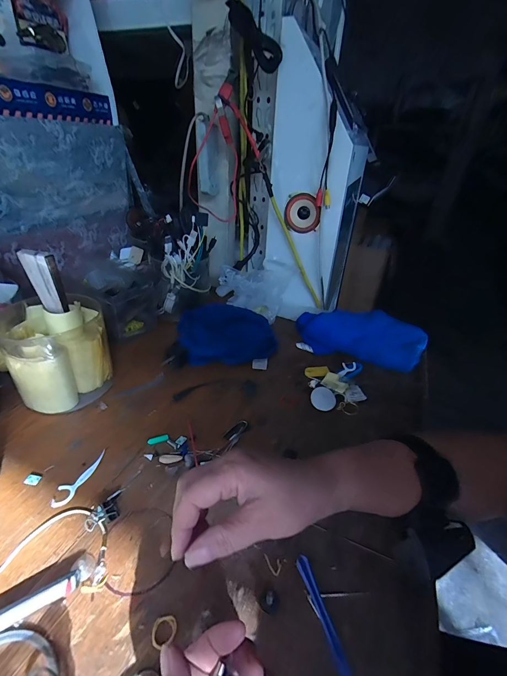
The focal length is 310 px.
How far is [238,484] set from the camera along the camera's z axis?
0.712 feet

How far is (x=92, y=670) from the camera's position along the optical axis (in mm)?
229

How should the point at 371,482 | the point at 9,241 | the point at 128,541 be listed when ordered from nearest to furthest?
1. the point at 371,482
2. the point at 128,541
3. the point at 9,241

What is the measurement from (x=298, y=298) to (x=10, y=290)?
0.52 metres

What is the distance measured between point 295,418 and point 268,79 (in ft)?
2.04

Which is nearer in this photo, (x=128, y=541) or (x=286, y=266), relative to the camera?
(x=128, y=541)

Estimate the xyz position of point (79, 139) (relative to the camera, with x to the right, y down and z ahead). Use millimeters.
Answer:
(-335, -381, 605)

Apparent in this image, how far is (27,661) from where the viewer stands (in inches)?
9.07

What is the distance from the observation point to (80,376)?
0.44m

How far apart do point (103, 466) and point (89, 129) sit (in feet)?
2.07

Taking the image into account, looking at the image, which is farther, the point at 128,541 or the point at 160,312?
the point at 160,312

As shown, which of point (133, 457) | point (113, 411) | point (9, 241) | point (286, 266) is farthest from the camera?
point (286, 266)

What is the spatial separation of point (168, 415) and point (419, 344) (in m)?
0.44

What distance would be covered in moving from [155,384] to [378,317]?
0.41 metres

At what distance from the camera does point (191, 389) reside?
1.573 ft

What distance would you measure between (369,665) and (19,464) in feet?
1.28

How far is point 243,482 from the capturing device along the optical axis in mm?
217

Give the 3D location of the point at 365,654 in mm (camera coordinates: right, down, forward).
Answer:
(85, 242, 241)

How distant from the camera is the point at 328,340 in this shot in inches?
22.00

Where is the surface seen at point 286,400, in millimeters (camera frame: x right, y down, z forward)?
(50, 93, 472)

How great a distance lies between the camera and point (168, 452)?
1.260 feet

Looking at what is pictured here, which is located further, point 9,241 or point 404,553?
point 9,241

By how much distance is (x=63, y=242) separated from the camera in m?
0.62
